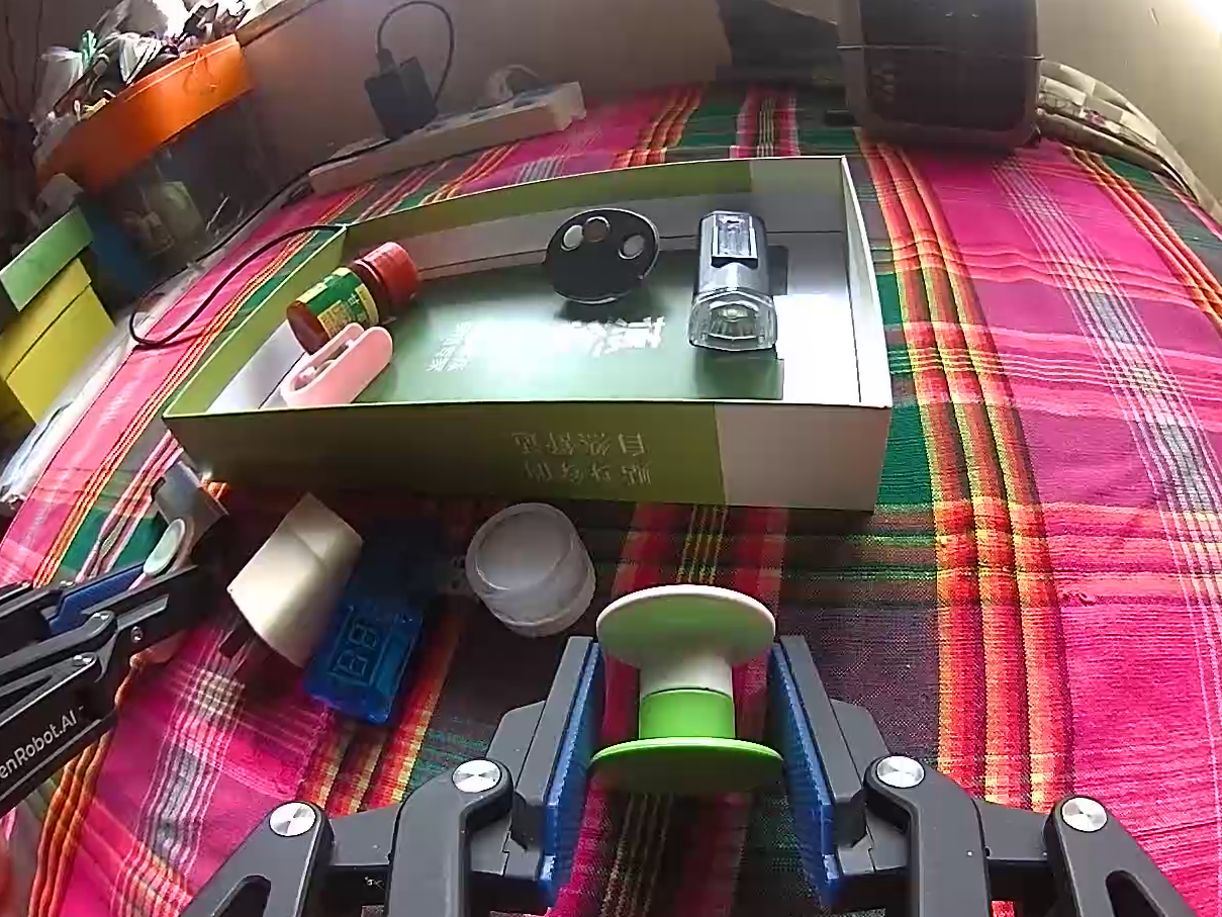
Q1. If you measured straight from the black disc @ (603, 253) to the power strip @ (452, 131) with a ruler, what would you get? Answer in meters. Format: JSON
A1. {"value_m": 0.324}

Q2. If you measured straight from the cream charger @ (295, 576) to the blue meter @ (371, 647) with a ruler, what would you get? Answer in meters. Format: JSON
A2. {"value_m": 0.033}

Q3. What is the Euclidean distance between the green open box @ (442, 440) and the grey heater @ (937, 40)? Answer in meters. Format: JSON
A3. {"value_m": 0.326}

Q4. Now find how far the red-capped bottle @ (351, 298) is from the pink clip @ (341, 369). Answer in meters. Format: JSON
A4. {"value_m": 0.043}

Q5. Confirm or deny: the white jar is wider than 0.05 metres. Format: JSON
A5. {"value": false}

